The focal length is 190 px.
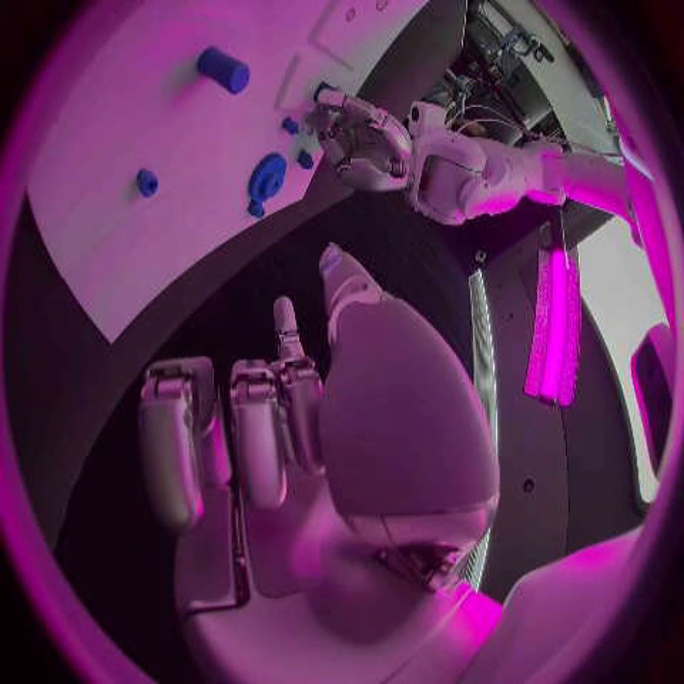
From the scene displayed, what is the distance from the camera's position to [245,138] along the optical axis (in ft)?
0.462

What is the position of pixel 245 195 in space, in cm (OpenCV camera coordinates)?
(-12.1, -15.5, 21.1)

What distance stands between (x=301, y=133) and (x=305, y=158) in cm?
4.1

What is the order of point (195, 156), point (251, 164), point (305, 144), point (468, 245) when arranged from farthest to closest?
point (468, 245)
point (305, 144)
point (251, 164)
point (195, 156)

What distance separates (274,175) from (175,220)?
0.130 metres

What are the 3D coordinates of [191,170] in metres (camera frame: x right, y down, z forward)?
(-0.127, -0.120, 0.113)

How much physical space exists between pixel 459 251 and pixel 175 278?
2.780 metres

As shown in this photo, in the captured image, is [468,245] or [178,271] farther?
[468,245]

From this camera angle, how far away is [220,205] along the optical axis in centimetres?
18.1

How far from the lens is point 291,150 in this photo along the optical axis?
0.216 m

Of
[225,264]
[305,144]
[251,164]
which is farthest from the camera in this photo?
[225,264]

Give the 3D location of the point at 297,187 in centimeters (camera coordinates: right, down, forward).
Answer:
(-7.5, -23.5, 31.6)

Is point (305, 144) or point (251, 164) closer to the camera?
point (251, 164)

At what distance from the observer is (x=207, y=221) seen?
0.179 meters

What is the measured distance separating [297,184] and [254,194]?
0.131 m

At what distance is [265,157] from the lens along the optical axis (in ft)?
0.611

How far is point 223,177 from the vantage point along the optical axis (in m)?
0.154

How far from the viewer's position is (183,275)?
8.19 inches

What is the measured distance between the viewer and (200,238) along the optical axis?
186 millimetres

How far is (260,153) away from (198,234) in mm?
105

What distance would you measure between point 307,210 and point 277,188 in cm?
26.6

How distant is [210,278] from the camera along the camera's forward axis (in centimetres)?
27.9

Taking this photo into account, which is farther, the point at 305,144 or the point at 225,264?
the point at 225,264
